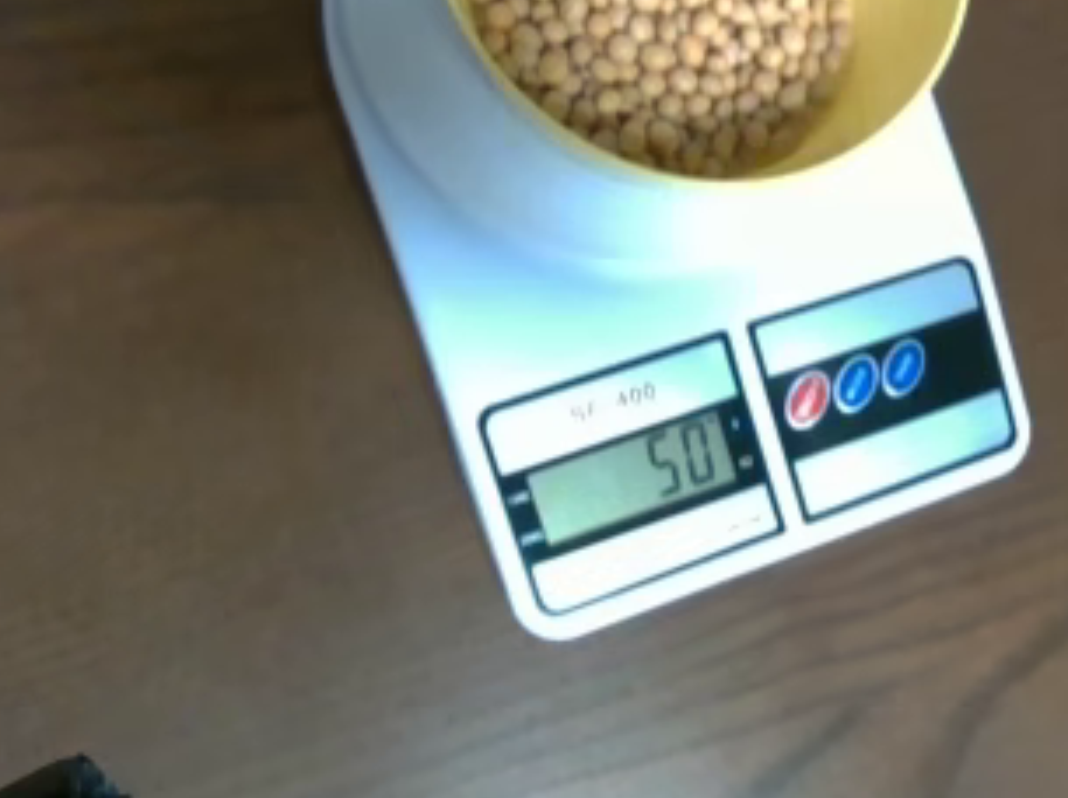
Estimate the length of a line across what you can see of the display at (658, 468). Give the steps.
Physical size ≈ 5.0 cm
Edge pixels: (540, 510), (725, 445)
Size in the image = √((725 − 540)² + (510 − 445)²) = 196 px
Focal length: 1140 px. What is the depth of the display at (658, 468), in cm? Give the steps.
Distance from the camera = focal length × physical size / size in the image = 1140 × 5.0 / 196 = 29.1 cm
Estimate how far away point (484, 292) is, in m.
0.278
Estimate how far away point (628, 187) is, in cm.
23.1
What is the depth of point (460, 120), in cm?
24.1
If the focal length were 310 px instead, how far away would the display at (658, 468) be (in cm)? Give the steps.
Distance from the camera = focal length × physical size / size in the image = 310 × 5.0 / 196 = 7.9 cm
